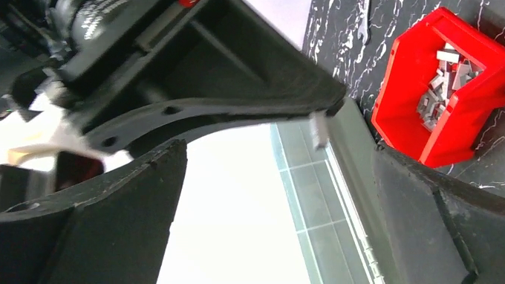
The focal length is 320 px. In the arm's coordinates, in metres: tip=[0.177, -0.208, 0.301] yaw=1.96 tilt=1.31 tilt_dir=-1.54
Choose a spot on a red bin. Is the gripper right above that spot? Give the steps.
Red bin: pixel (440, 146)
Where the gripper would land: right of the picture
Offset right in the picture: about -0.119 m
Offset up in the picture: about -0.134 m
Picture right, in the arm's axes = (cos(yaw), sin(yaw)) = (cos(1.96), sin(1.96)) = (-0.379, 0.925)
Picture up, in the arm's axes = (-sin(yaw), cos(yaw)) = (-0.925, -0.379)
Move = offset right * picture right + offset up * picture up = -0.119 * (-0.379, 0.925) + (-0.134) * (-0.925, -0.379) = (0.169, -0.059) m
Target = tip + move = (0.177, -0.208) + (0.169, -0.059) = (0.346, -0.267) m
Length of the move = sqrt(0.169^2 + (-0.059)^2) = 0.179 m
Lined up (within 0.02 m)? 0.179 >= 0.02, so no
